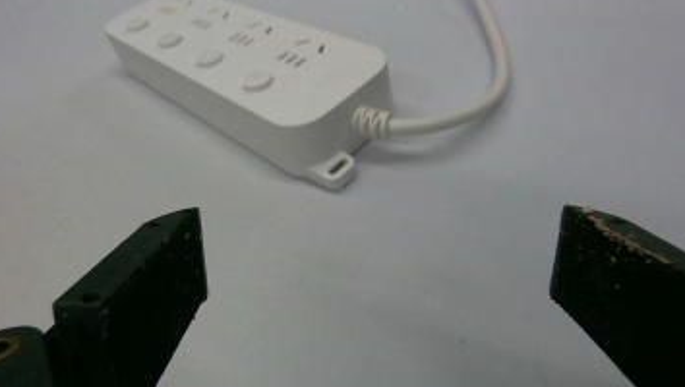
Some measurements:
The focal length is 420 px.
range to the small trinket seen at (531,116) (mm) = not in view
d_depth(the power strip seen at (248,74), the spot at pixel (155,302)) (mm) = 132
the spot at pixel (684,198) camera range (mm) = 164
